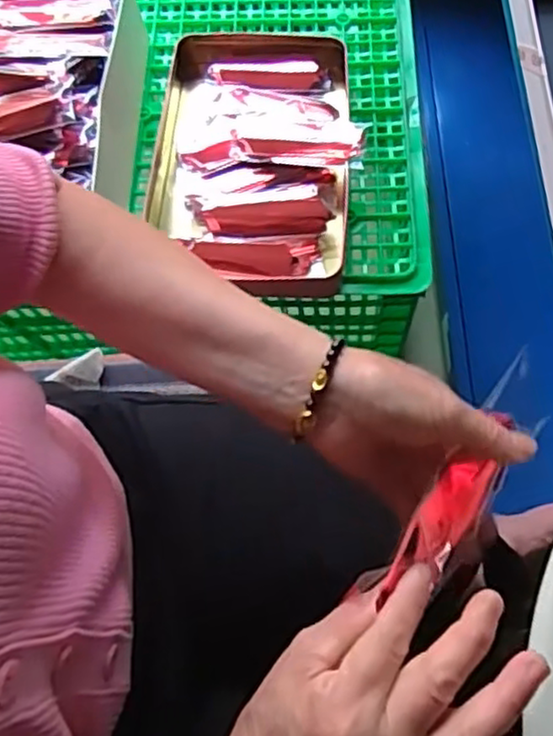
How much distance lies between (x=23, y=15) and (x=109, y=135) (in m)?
0.181

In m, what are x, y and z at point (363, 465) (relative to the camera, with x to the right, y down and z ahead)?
(0.048, 0.045, 0.382)

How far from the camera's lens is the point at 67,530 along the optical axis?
353mm

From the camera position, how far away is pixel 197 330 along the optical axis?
1.190 ft

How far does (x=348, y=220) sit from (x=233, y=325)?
1.283ft

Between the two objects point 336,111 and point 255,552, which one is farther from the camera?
point 336,111

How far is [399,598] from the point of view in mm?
353

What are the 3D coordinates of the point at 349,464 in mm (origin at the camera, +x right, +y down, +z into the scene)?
(41, 45, 383)

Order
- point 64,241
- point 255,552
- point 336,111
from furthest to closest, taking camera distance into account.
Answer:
point 336,111
point 255,552
point 64,241

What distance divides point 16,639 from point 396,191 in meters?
0.570

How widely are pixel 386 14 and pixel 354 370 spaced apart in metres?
0.609

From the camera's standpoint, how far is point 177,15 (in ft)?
2.608

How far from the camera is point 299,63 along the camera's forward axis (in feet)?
2.418

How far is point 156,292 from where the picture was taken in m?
0.362

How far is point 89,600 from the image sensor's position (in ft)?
1.187

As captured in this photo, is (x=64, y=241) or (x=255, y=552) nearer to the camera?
(x=64, y=241)

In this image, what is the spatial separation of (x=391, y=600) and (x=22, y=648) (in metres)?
0.161

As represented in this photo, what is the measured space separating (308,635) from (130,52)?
2.128 ft

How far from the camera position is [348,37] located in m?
0.768

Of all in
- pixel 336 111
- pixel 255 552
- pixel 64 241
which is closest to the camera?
pixel 64 241

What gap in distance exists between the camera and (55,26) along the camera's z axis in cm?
68.9

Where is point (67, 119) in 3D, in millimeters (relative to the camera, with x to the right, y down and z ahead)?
(-205, -248, 639)
